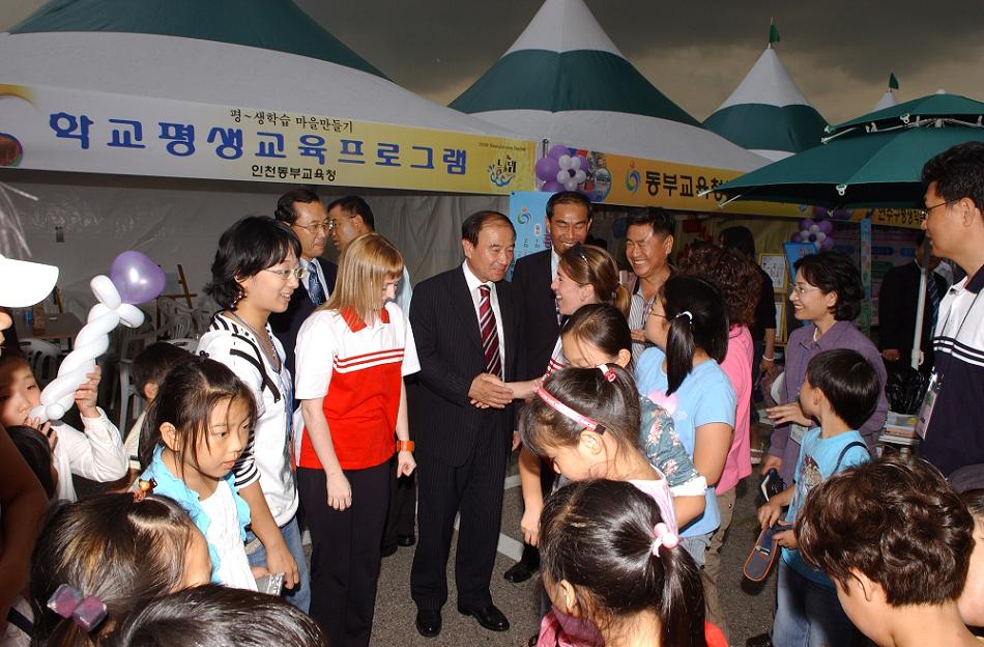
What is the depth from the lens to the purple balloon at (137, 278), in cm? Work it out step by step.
Edge pixels: (108, 276), (165, 276)
Physical size parallel to the image plane ≈ 20.3 cm
Size in pixels = 165 - 108 = 57 px
Focal length ≈ 630 px
Depth = focal length · physical size / size in pixels = 630 · 20.3 / 57 = 224.4 cm
